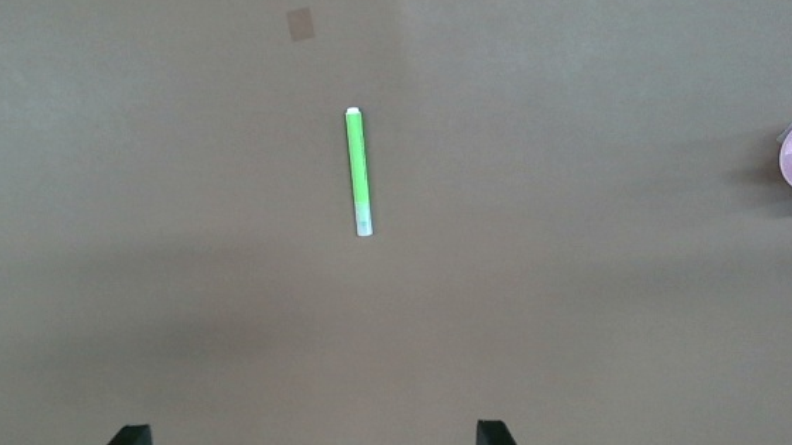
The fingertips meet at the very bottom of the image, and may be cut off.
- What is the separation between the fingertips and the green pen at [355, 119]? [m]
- 0.427 meters, roughly.
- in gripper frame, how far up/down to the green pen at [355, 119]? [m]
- Move 0.134 meters up.
